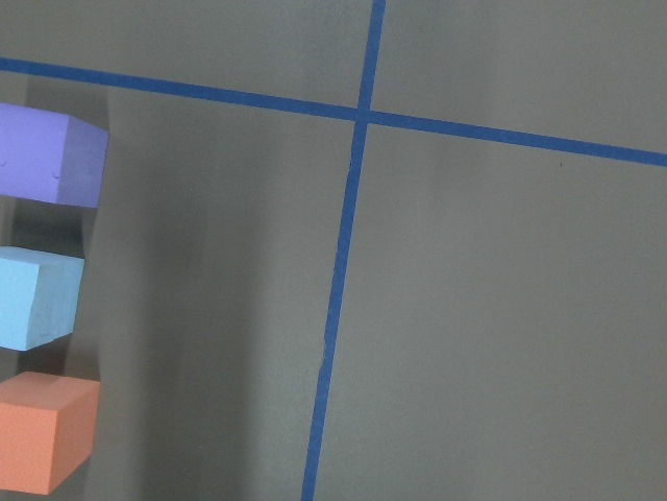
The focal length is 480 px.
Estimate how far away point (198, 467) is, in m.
0.390
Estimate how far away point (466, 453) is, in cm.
39.4
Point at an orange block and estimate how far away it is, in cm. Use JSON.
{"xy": [47, 411], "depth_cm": 32.5}
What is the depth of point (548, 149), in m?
0.386
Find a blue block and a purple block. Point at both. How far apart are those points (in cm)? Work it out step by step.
Blue block: pixel (40, 282), depth ≈ 32.4 cm
Purple block: pixel (52, 151), depth ≈ 31.8 cm
Gap in the image plane ≈ 8.8 cm
Depth gap = 32.4 − 31.8 = 0.6 cm
Total distance = √(gap in the image plane² + depth gap²) = √(8.8² + 0.6²) = 8.8 cm
